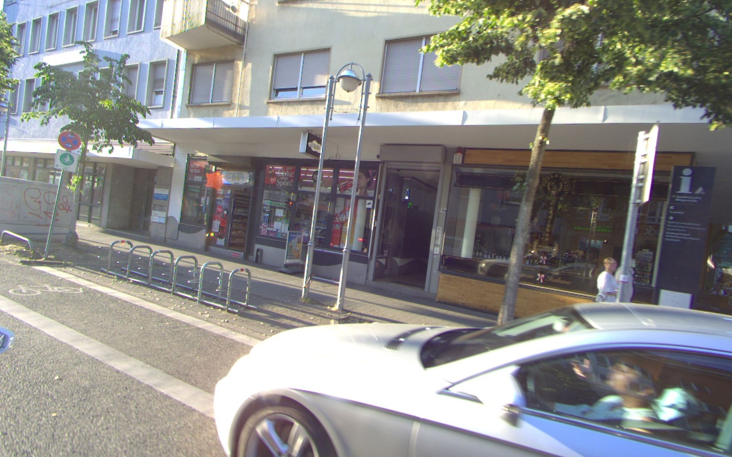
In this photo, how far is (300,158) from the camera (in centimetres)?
1136

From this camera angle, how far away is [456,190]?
10544 millimetres

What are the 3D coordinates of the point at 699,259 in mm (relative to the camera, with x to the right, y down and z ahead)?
(3855, 232, 4371)

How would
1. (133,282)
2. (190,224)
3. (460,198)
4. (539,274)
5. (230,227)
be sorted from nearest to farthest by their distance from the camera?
(133,282)
(539,274)
(460,198)
(230,227)
(190,224)

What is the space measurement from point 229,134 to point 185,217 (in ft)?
14.3

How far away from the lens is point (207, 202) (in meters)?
15.0

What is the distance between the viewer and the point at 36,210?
10736 millimetres

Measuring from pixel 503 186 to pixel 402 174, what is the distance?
3785 millimetres

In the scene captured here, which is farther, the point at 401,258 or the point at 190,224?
the point at 190,224

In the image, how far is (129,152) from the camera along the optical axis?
41.9 ft

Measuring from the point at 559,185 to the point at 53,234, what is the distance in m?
13.8

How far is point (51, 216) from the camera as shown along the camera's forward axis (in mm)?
11097

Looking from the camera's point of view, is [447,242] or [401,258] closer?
[447,242]

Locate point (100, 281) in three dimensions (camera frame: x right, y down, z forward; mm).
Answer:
(-5155, 788, 7268)

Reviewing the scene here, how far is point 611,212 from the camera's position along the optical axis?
52.3 feet

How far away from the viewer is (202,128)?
10.9 m

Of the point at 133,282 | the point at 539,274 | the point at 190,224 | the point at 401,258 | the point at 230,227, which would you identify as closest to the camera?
the point at 133,282

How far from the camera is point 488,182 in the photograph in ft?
28.5

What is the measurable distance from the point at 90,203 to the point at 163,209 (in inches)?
360

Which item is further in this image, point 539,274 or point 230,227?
point 230,227

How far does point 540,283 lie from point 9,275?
10128mm

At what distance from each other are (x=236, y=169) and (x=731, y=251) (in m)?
28.0

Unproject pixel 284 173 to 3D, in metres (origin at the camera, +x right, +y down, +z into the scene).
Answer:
(-2.58, -1.96, 11.63)
